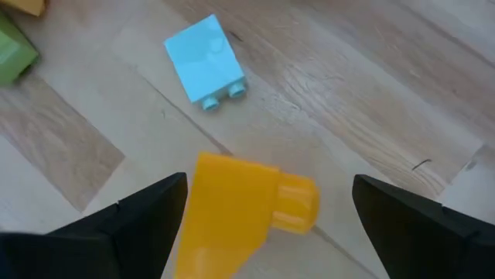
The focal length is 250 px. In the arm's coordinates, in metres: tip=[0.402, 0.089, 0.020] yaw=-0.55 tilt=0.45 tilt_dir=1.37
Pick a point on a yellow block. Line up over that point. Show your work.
Yellow block: at (248, 198)
Where the gripper would land: (272, 183)
Gap right in the image: about -0.010 m
Gap up in the image: about -0.006 m
Image right, in the arm's axes = (cos(yaw), sin(yaw)) = (cos(-0.55), sin(-0.55)) = (0.853, -0.523)
Image up, in the arm's axes = (-sin(yaw), cos(yaw)) = (0.523, 0.853)
Move = gap right * image right + gap up * image up = -0.010 * (0.853, -0.523) + (-0.006) * (0.523, 0.853) = (-0.012, 0.000) m
New position = tip + move = (0.402, 0.089) + (-0.012, 0.000) = (0.390, 0.089) m
Distance to move = sqrt((-0.012)^2 + 0.000^2) = 0.012 m
Lined up to begin with (within 0.02 m)? 0.012 < 0.02, so yes
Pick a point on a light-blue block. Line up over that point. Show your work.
Light-blue block: at (199, 51)
Where the gripper would land: (272, 183)
Gap right in the image: about -0.039 m
Gap up in the image: about 0.068 m
Image right, in the arm's axes = (cos(yaw), sin(yaw)) = (cos(-0.55), sin(-0.55)) = (0.853, -0.523)
Image up, in the arm's axes = (-sin(yaw), cos(yaw)) = (0.523, 0.853)
Move = gap right * image right + gap up * image up = -0.039 * (0.853, -0.523) + 0.068 * (0.523, 0.853) = (0.002, 0.078) m
New position = tip + move = (0.402, 0.089) + (0.002, 0.078) = (0.404, 0.167) m
Distance to move = sqrt(0.002^2 + 0.078^2) = 0.078 m
Lined up to begin with (within 0.02 m)? 0.078 >= 0.02, so no
